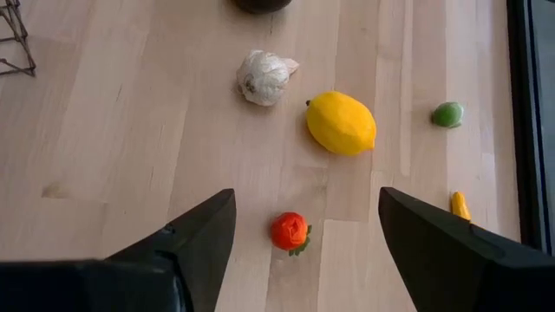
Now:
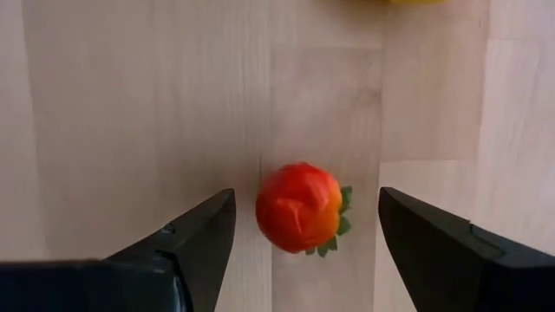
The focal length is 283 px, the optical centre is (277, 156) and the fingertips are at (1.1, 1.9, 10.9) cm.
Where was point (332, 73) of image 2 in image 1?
[306, 176]
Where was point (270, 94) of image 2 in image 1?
[279, 181]
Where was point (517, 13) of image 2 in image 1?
[383, 161]
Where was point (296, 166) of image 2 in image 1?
[290, 213]
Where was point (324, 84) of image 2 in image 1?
[303, 181]
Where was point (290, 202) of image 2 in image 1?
[287, 225]
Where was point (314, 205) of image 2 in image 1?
[297, 228]
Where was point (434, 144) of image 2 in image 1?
[349, 213]
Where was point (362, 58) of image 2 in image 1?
[319, 172]
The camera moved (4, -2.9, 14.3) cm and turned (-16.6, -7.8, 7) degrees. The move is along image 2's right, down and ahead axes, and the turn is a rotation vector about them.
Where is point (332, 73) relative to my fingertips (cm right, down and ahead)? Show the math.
Match in image 1: (306, 176)
Lens distortion: small, but the point shifts too little to triangulate reliably
Depth ≈ 11.8 cm
Right of the camera = (x - centre x) × depth / focal length = (332 - 277) × 11.8 / 283 = 2.3 cm
Down from the camera = (y - centre y) × depth / focal length = (73 - 156) × 11.8 / 283 = -3.5 cm
From the fingertips = (right, down, depth) - fingertips = (2.3, -3.5, 11.8) - (1.1, 1.9, 10.9) = (1.2, -5.4, 0.9) cm
Between the fingers? no
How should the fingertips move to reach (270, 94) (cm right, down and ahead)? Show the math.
Match in image 1: (279, 181)
Lens distortion: small
Corrected for the turn = (279, 181) rotated by (16.6, 7.8, -7) degrees = (316, 95)
Shift in x = 316 - 270 = 46 px
Pixels from centre = 316 - 277 = 39 px
Depth = (focal length × move right - pixels from centre × move ahead) / shift = (283 × 4 - 39 × 14.3) / 46 = (1132 - 557.7) / 46 = 574.3 / 46 = 12.5 cm
Right of the camera = (x - centre x) × depth / focal length = (270 - 277) × 12.5 / 283 = -0.3 cm
Down from the camera = (y - centre y) × depth / focal length = (94 - 156) × 12.5 / 283 = -2.7 cm
From the fingertips = (right, down, depth) - fingertips = (-0.3, -2.7, 12.5) - (1.1, 1.9, 10.9) = (-1.4, -4.6, 1.6) cm
Between the fingers? no
